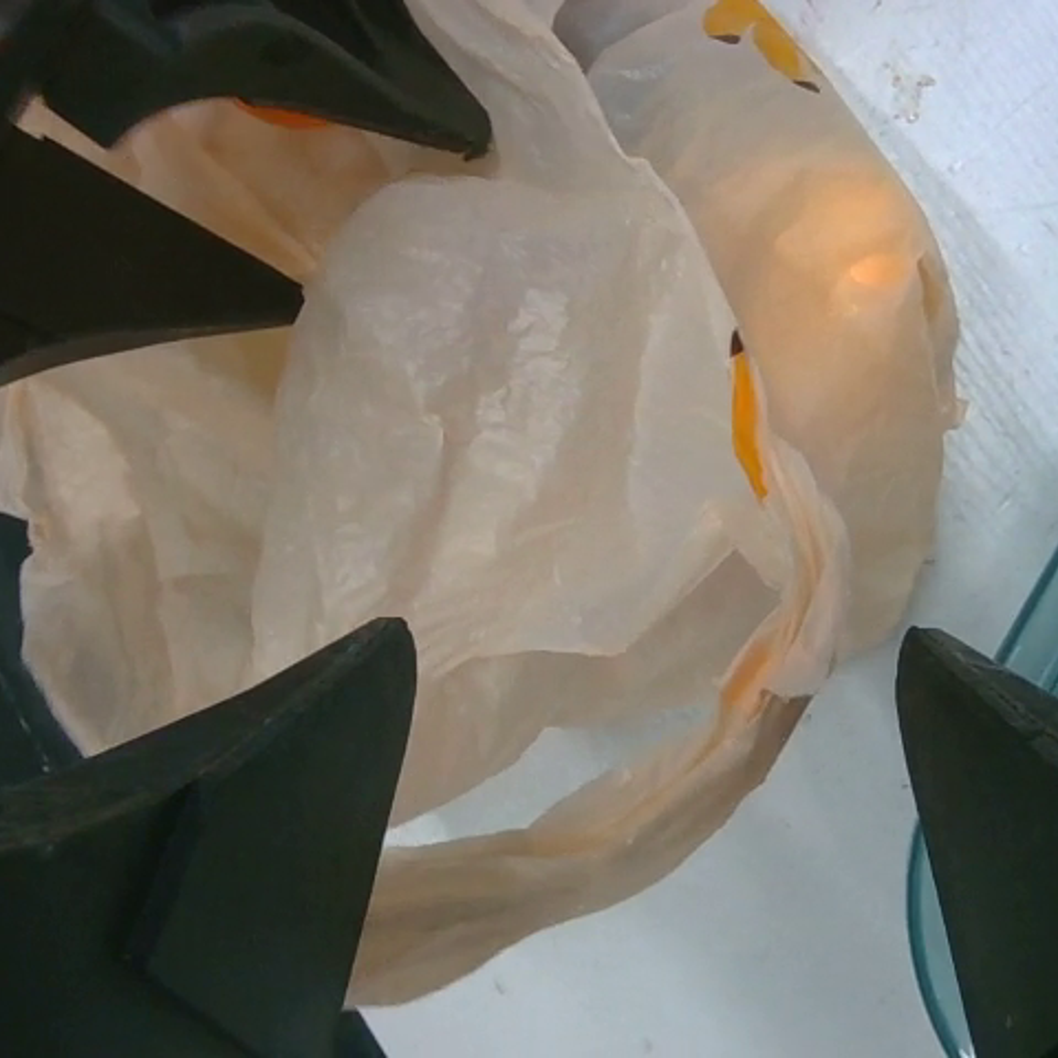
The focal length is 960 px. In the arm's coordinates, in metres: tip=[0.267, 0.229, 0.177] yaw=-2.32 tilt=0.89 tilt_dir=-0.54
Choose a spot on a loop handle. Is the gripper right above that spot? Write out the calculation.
Loop handle: pixel (627, 816)
Where the gripper would land: (791, 577)
Error right in the image: about -0.008 m
Error up in the image: about -0.032 m
Image right, in the arm's axes = (cos(yaw), sin(yaw)) = (cos(-2.32), sin(-2.32)) = (-0.681, -0.732)
Image up, in the arm's axes = (-sin(yaw), cos(yaw)) = (0.732, -0.681)
Move = error right * image right + error up * image up = -0.008 * (-0.681, -0.732) + (-0.032) * (0.732, -0.681) = (-0.018, 0.028) m
Goal = tip + move = (0.267, 0.229) + (-0.018, 0.028) = (0.249, 0.257) m
Distance to move = sqrt((-0.018)^2 + 0.028^2) = 0.033 m
Lined up (within 0.02 m)? 0.033 >= 0.02, so no
